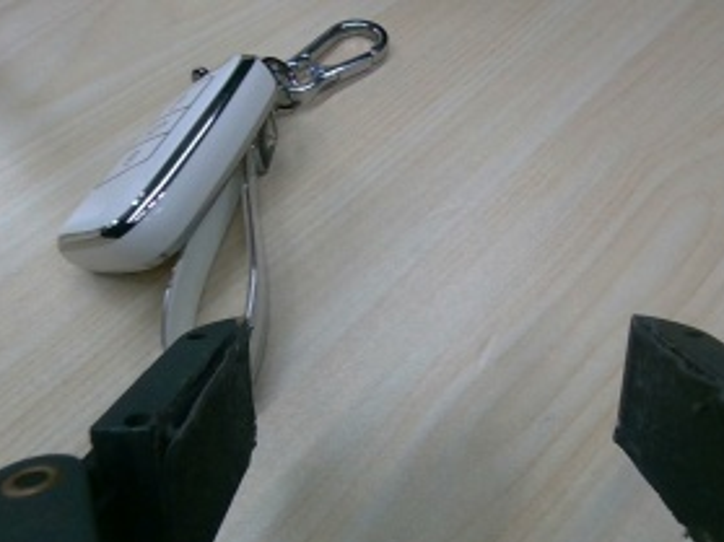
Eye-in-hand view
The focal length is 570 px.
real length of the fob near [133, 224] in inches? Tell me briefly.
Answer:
Around 2.8 inches long.
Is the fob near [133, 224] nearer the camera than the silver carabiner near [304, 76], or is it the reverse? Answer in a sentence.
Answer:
I'd say the fob.
